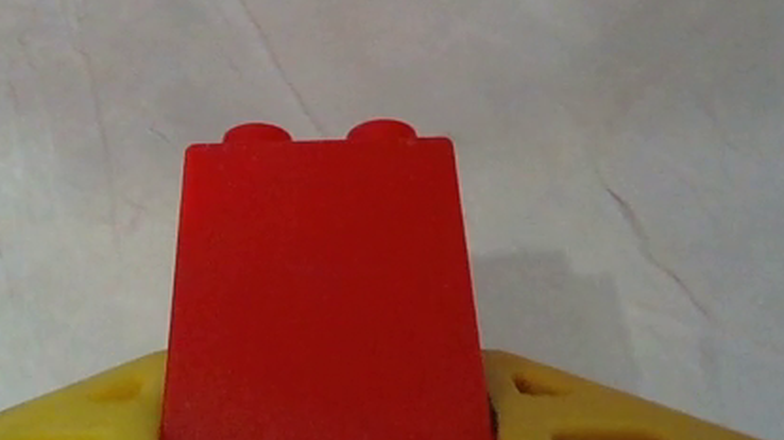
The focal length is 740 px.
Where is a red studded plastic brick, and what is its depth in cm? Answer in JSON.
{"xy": [323, 401], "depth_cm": 7.5}
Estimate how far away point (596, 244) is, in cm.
13.6
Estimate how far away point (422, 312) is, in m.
0.079
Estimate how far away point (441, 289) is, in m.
0.081
